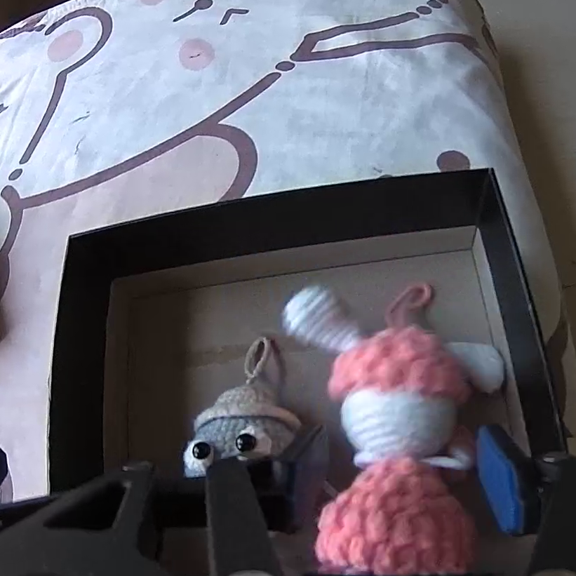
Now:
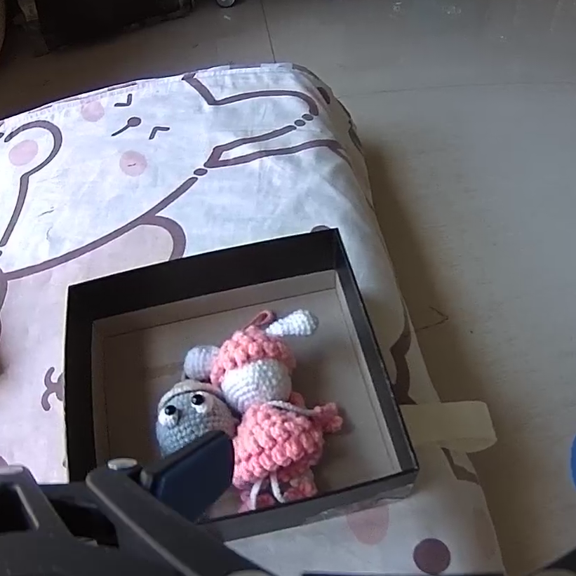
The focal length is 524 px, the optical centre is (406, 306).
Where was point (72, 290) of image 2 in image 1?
[74, 242]
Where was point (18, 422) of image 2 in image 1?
[20, 406]
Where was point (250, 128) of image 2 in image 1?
[356, 13]
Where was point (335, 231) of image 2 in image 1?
[489, 174]
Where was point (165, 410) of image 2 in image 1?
[195, 449]
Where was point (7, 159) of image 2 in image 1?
[45, 55]
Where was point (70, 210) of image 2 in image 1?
[109, 116]
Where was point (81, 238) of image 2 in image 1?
[118, 152]
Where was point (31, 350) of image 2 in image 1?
[41, 308]
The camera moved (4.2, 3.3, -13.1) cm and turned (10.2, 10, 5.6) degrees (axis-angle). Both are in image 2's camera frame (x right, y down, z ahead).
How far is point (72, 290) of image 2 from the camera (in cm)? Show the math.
In image 1: (74, 242)
Lens distortion: too large to triangulate
Estimated depth ≈ 31.0 cm
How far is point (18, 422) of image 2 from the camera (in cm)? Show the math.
In image 1: (20, 406)
Lens distortion: too large to triangulate
Estimated depth ≈ 31.7 cm
